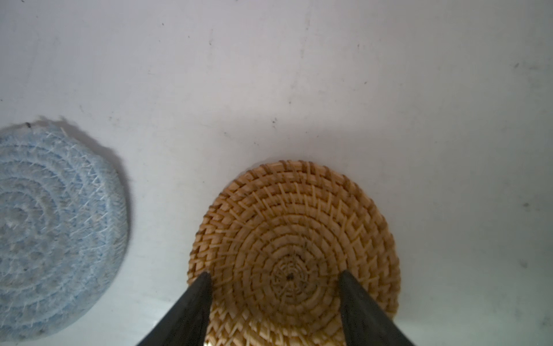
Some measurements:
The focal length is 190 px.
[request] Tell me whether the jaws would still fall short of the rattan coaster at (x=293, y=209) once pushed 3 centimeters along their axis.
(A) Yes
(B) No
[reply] (B) No
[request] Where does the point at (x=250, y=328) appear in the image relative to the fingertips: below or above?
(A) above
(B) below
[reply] (B) below
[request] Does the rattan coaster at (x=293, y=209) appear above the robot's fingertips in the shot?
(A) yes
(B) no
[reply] (A) yes
